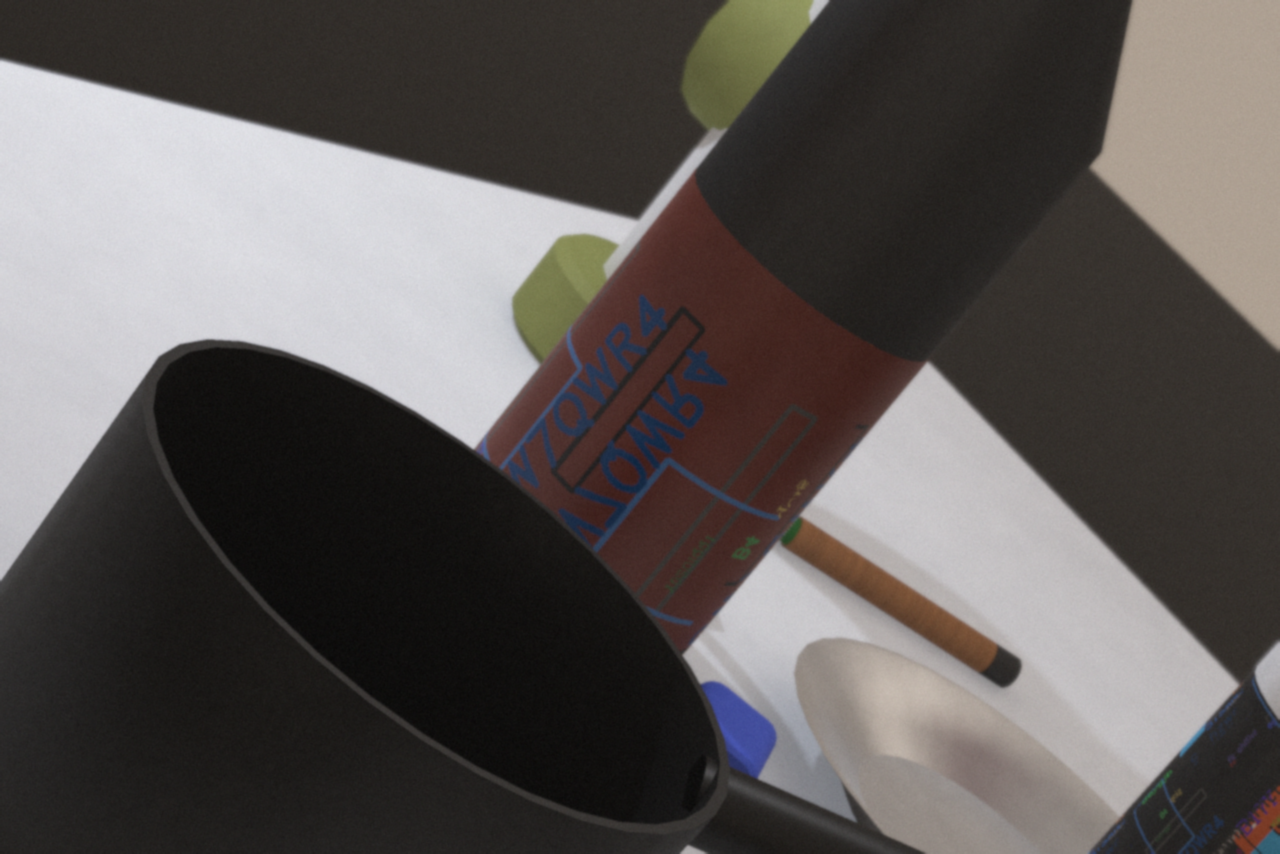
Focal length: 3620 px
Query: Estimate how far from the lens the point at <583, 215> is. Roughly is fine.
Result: 1.5 m.
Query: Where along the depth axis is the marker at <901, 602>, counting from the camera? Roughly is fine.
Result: 1.4 m.
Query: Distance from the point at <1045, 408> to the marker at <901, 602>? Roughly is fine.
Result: 3.2 m.
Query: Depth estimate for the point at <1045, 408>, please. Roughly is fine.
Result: 4.5 m.
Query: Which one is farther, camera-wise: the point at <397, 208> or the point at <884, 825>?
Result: The point at <397, 208>.
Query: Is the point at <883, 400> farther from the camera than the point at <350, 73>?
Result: No.
